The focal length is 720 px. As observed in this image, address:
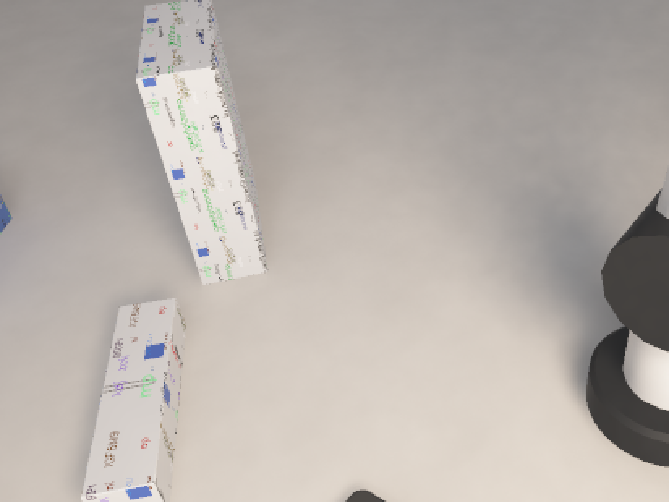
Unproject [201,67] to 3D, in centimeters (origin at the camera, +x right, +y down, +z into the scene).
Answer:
(-10.0, -14.1, 56.8)

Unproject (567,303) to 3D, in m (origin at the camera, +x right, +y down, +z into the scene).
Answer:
(0.204, 0.046, 0.611)

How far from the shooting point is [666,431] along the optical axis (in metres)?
0.459

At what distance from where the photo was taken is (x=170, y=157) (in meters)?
0.609

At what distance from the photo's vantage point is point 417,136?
858 millimetres

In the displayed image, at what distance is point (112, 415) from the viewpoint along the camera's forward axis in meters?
0.542

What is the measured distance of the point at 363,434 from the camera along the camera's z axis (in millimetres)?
538

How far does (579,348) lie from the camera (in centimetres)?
57.0

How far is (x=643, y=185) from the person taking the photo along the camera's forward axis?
72.7 cm

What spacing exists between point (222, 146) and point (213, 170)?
2.5cm

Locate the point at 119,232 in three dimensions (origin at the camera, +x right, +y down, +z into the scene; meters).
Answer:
(-0.219, -0.020, 0.780)

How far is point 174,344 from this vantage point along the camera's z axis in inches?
23.71

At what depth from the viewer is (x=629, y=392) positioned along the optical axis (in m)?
0.488
